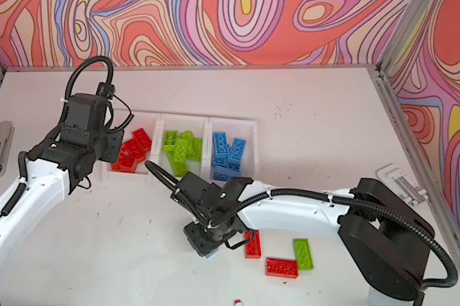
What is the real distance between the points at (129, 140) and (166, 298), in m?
0.389
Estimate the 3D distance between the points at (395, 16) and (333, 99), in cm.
29.5
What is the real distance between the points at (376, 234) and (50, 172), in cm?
42.5
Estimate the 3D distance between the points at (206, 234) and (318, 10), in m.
0.720
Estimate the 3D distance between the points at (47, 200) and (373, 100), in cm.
100.1
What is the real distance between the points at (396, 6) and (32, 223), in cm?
109.6
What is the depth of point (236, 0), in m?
1.117
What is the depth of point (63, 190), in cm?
57.5
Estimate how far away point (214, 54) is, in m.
1.265
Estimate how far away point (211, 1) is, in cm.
111.7
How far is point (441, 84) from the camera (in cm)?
102.7
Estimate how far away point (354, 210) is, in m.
0.513
